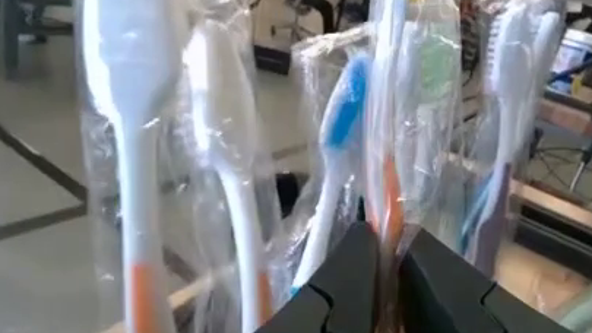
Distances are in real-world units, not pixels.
* **distance pixel column 472, row 297 to pixel column 515, row 276:** 33.5 centimetres.
* **depth at pixel column 332, row 265:** 8.2 centimetres.
* **distance to pixel column 8, row 59 minus distance to pixel column 47, row 310:** 145.9 centimetres.
* **spatial distance pixel column 47, row 310 to pixel column 8, row 59:** 199.5 centimetres.
* **closer: pixel column 515, row 276 or pixel column 415, row 268:** Pixel column 415, row 268.
* **pixel column 583, row 272/pixel column 472, row 297 farther from lens:** Pixel column 583, row 272.
